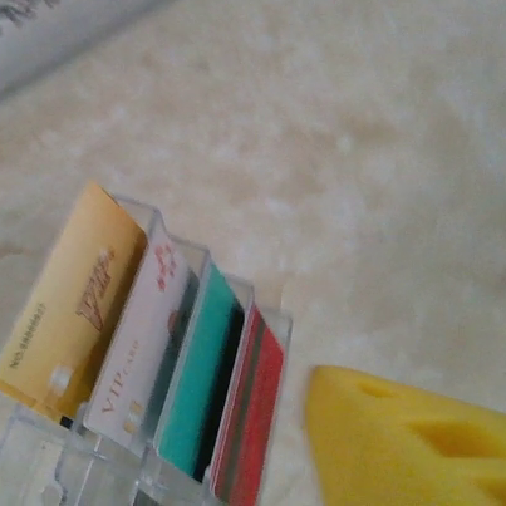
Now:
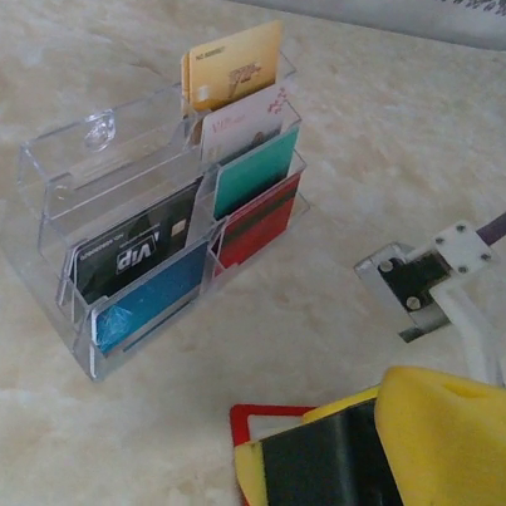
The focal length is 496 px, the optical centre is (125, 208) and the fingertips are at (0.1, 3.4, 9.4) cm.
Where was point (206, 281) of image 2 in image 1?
out of view
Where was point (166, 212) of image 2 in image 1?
out of view
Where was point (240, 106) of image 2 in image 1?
[120, 340]
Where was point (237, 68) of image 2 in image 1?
[82, 291]
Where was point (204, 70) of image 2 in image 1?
[38, 358]
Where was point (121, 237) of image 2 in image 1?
out of view
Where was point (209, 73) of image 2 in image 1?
[49, 349]
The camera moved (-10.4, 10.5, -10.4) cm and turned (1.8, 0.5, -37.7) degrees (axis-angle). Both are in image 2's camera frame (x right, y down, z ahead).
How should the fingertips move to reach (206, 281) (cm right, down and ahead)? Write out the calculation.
Match in image 1: out of view, so can't triangulate
Depth: about 31.3 cm
Right of the camera = (x - centre x) * depth / focal length = (206 - 125) * 31.3 / 496 = 5.1 cm
Down from the camera = (y - centre y) * depth / focal length = (281 - 208) * 31.3 / 496 = 4.6 cm
Offset = (right, down, depth) - fingertips = (5.1, 4.6, 31.3) - (0.1, 3.4, 9.4) = (5.0, 1.2, 21.9) cm
Would closing now pinch that exact spot? no
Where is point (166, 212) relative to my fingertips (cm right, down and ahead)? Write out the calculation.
Match in image 1: out of view, so can't triangulate
Depth: about 26.6 cm
Right of the camera = (x - centre x) * depth / focal length = (166 - 125) * 26.6 / 496 = 2.2 cm
Down from the camera = (y - centre y) * depth / focal length = (212 - 208) * 26.6 / 496 = 0.2 cm
Offset = (right, down, depth) - fingertips = (2.2, 0.2, 26.6) - (0.1, 3.4, 9.4) = (2.1, -3.2, 17.2) cm
Would closing now pinch that exact spot? no
